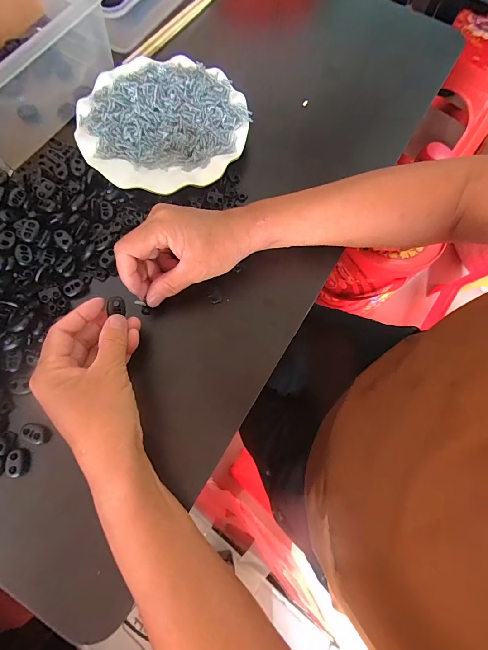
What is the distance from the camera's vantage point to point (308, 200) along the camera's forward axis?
311 mm

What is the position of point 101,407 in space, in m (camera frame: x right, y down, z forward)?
(-0.099, 0.057, 0.237)

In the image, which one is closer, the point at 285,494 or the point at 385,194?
the point at 385,194

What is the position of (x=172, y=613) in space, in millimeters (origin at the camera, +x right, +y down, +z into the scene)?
(-45, 182, 215)

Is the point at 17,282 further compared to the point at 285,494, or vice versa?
the point at 285,494

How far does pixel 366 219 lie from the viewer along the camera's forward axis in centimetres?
31.4

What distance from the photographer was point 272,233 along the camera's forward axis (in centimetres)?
30.4

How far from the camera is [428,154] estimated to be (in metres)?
0.629

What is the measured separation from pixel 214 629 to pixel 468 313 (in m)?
0.317

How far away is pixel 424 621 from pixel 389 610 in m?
0.027

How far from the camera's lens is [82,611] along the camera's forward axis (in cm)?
25.2

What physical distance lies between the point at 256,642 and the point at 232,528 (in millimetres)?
339

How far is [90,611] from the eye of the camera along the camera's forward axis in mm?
252

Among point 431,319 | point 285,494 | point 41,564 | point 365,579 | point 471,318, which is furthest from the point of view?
point 431,319

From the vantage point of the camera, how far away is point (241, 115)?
37.9cm

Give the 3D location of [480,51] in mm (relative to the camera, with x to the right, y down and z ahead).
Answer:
(633, -732, 911)

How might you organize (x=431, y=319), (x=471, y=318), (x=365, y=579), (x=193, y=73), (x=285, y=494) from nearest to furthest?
1. (x=365, y=579)
2. (x=471, y=318)
3. (x=193, y=73)
4. (x=285, y=494)
5. (x=431, y=319)

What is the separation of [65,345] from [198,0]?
511 mm

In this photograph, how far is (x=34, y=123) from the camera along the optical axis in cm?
40.6

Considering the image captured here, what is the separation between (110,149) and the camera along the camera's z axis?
0.370 meters

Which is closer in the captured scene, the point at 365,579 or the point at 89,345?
the point at 365,579

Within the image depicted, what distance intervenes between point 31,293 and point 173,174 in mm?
189

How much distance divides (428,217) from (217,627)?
0.361 metres
